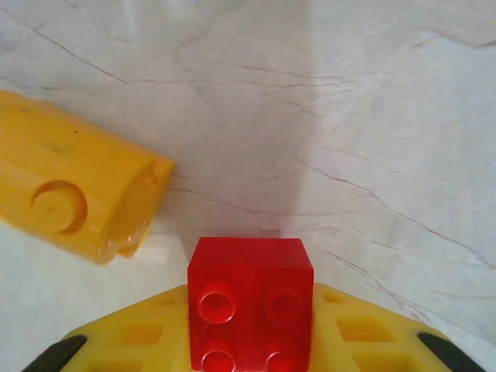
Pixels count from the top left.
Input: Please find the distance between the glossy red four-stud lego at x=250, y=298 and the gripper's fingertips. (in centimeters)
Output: 2.0 cm
